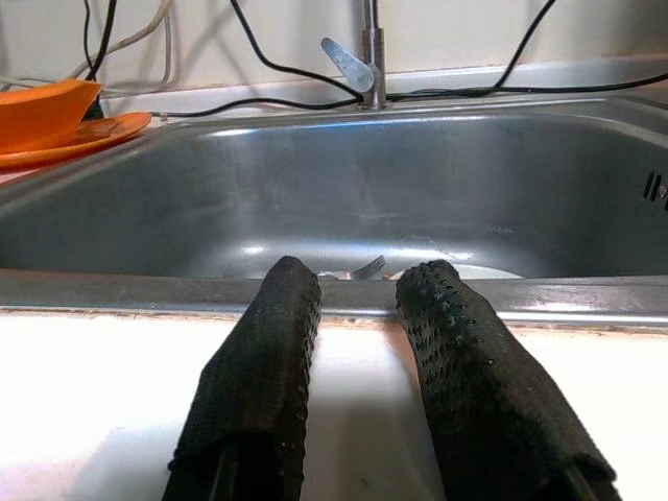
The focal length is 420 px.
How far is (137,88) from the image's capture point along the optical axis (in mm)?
628

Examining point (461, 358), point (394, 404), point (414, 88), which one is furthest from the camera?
point (414, 88)

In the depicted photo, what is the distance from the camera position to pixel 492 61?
1.750 ft

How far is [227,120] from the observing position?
525mm

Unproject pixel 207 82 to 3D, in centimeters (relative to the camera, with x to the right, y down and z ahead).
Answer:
(-18.8, -23.9, 61.1)

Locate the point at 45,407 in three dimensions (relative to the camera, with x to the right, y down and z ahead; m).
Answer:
(-0.074, 0.041, 0.106)

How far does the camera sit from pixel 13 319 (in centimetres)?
13.5

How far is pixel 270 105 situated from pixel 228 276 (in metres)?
0.25

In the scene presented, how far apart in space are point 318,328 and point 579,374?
0.07m

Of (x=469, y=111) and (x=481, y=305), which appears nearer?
(x=481, y=305)

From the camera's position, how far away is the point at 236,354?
0.224 feet

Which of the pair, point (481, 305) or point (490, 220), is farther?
point (490, 220)

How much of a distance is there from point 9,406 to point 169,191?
0.39 metres

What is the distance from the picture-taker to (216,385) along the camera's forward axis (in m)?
0.06

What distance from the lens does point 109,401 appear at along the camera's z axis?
0.344 ft

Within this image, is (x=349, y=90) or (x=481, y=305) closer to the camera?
(x=481, y=305)

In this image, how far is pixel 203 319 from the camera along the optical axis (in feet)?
0.41

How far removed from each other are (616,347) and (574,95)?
1.645ft

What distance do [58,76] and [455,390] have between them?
77.4cm

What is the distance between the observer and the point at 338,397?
9.6cm

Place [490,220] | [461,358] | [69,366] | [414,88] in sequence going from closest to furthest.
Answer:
1. [461,358]
2. [69,366]
3. [490,220]
4. [414,88]

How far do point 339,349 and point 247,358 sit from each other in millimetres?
46

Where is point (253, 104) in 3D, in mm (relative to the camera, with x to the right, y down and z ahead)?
(-116, -200, 592)
